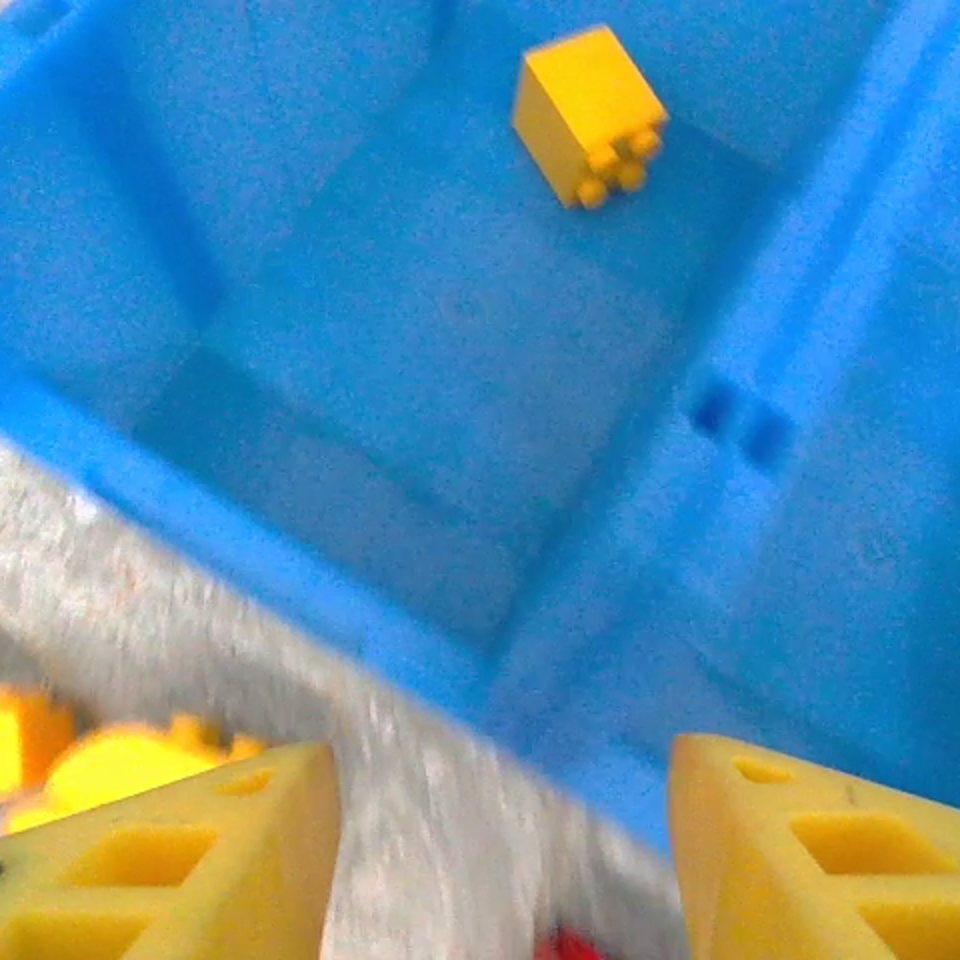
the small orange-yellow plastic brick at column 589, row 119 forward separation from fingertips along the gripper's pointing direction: 197 millimetres
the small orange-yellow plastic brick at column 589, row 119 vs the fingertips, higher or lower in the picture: higher
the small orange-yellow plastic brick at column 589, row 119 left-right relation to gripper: right
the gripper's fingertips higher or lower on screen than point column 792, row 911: higher
